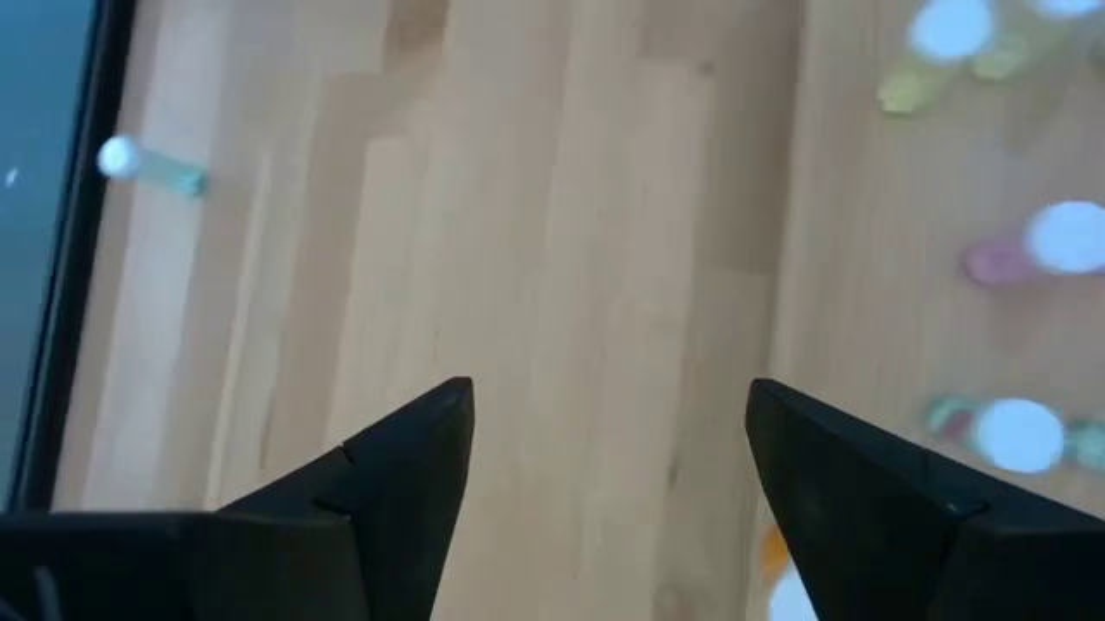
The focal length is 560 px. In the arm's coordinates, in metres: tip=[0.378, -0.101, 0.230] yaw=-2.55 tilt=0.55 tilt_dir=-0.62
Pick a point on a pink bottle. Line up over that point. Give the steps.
Pink bottle: pixel (1057, 249)
Spot straight below the gripper: (660, 410)
Error right in the picture ≈ 0.151 m
Error up in the picture ≈ 0.058 m
Picture right, in the arm's axes = (cos(yaw), sin(yaw)) = (cos(-2.55), sin(-2.55)) = (-0.830, -0.558)
Picture up, in the arm's axes = (-sin(yaw), cos(yaw)) = (0.558, -0.830)
Move = error right × picture right + error up × picture up = 0.151 × (-0.830, -0.558) + 0.058 × (0.558, -0.830) = (-0.093, -0.132) m
Goal = tip + move = (0.378, -0.101) + (-0.093, -0.132) = (0.285, -0.233) m
Length of the move = √((-0.093)² + (-0.132)²) = 0.161 m
Lined up before moving (within 0.02 m)? 0.161 ≥ 0.02, so no
